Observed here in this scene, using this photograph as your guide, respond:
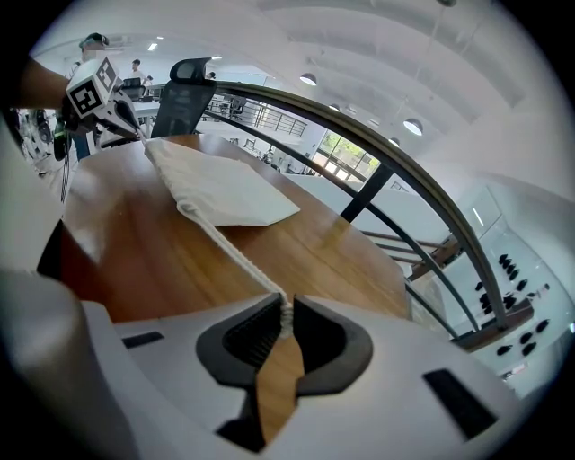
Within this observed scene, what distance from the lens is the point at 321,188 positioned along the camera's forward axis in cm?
203.3

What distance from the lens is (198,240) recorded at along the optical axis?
0.604ft

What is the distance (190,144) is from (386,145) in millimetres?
704

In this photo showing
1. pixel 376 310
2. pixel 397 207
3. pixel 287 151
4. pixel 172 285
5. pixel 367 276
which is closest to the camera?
pixel 172 285

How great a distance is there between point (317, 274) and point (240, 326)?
189mm

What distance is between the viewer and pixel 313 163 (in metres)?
0.537

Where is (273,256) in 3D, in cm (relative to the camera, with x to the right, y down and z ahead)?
(-1.9, 4.9, 22.1)

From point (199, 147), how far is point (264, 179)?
11.10 inches

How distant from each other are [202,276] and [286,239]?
155mm

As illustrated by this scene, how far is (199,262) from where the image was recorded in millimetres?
163

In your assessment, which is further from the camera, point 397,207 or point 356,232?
point 397,207

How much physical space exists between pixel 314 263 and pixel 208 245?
0.594ft

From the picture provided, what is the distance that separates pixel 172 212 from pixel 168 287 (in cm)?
13.1

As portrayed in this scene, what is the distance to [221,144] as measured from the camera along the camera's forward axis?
0.475 meters

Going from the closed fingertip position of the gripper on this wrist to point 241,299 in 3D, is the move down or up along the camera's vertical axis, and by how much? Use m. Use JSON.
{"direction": "down", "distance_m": 0.039}

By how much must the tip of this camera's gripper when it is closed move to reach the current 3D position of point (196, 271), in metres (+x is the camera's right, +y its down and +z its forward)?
(-0.109, 0.006, 0.048)

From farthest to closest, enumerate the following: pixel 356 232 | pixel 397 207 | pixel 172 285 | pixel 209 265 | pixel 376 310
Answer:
pixel 397 207 → pixel 356 232 → pixel 376 310 → pixel 209 265 → pixel 172 285

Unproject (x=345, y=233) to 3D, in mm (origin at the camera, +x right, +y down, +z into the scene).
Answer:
(165, 17, 353)

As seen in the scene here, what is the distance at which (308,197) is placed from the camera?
410mm

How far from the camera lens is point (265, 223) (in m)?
0.262

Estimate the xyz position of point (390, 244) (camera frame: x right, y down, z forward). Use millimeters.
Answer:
(1706, 291, 1873)

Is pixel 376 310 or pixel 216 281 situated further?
pixel 376 310

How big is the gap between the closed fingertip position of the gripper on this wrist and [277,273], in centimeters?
9.8

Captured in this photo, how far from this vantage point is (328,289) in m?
0.215

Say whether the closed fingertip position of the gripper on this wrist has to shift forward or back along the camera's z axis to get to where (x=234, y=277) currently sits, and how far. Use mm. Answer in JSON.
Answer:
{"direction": "forward", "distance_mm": 66}

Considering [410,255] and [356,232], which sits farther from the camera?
[410,255]

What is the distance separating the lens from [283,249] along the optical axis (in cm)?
23.9
